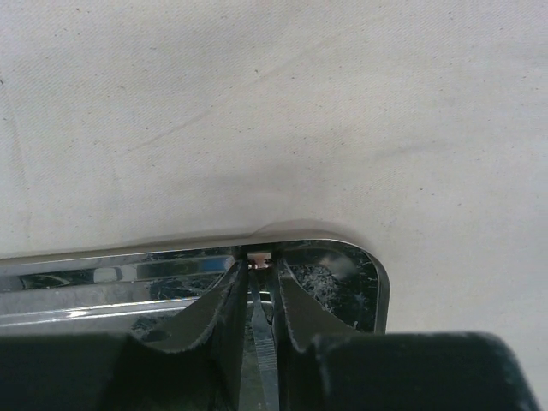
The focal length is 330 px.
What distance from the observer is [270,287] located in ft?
0.505

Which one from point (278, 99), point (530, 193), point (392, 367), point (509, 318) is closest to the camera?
point (392, 367)

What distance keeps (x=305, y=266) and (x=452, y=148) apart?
7.9 centimetres

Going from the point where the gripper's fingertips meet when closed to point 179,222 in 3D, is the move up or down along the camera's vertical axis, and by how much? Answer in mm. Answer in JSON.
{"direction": "up", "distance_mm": 19}

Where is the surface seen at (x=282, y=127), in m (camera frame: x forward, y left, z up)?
(0.122, -0.001, 0.030)

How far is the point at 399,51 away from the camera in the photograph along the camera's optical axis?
0.114 m

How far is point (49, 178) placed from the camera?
0.407ft

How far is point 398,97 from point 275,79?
0.045m

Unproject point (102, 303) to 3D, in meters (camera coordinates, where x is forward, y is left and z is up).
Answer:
(0.151, 0.081, -0.044)

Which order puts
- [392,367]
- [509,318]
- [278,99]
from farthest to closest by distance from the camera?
[509,318], [278,99], [392,367]

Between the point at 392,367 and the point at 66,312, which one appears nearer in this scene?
the point at 392,367

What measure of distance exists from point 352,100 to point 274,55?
32 millimetres

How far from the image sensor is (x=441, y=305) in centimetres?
17.1

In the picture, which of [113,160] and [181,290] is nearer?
[113,160]

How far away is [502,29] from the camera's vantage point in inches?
4.47

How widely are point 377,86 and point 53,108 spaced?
4.45 inches

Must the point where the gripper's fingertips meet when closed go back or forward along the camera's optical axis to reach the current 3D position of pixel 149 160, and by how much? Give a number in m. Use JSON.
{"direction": "back", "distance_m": 0.025}

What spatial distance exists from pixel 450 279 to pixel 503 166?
0.059 metres

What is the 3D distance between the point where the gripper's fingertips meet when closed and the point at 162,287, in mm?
46

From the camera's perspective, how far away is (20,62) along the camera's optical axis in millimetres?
106

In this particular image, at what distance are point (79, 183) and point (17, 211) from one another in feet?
0.092

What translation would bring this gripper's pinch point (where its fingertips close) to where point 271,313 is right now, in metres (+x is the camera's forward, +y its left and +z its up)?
(0.013, -0.004, -0.027)

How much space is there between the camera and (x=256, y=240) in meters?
0.142

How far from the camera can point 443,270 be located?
161mm

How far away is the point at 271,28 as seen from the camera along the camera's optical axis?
0.108 metres

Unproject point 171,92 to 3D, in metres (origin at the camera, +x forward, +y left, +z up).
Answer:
(0.114, 0.037, 0.040)

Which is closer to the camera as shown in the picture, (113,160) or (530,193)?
(113,160)
